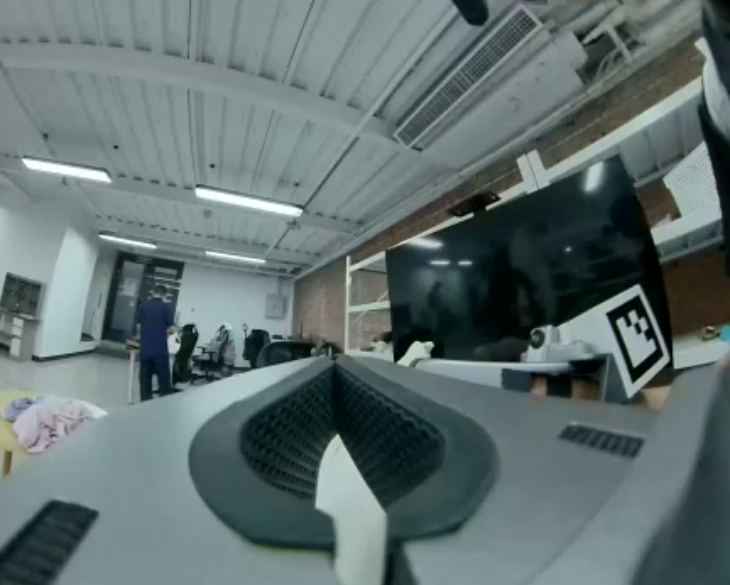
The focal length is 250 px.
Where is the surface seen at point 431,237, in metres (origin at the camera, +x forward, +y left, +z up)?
(1.297, -0.352, 0.278)

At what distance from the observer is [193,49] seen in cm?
97.3

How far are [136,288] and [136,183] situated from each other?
3.092 meters

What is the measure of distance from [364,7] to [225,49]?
972mm

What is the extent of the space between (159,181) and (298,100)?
2.491 m

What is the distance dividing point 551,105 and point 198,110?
2.828 m

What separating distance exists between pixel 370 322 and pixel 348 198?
1721 millimetres

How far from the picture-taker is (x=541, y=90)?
117.4 cm

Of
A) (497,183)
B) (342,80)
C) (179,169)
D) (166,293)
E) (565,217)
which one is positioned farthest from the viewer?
(166,293)

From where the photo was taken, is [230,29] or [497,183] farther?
[497,183]

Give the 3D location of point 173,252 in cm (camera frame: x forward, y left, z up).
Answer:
(443.5, 401.9, 68.6)

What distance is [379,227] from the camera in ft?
11.141

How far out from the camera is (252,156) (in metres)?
2.248

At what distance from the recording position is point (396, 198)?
10.838 feet

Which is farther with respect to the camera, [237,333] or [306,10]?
[237,333]

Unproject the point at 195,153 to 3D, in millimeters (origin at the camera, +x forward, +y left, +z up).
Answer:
(2061, 1803, 1426)

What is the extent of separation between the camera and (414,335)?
1.369 meters

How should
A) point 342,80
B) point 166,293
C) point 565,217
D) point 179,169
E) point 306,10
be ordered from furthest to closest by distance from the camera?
point 166,293 > point 179,169 > point 342,80 > point 306,10 > point 565,217

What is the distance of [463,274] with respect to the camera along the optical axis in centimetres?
114.9

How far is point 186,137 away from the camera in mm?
1827

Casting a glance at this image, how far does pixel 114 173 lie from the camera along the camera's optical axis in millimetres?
2138

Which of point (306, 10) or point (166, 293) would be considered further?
point (166, 293)

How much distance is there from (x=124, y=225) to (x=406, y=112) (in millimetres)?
5413
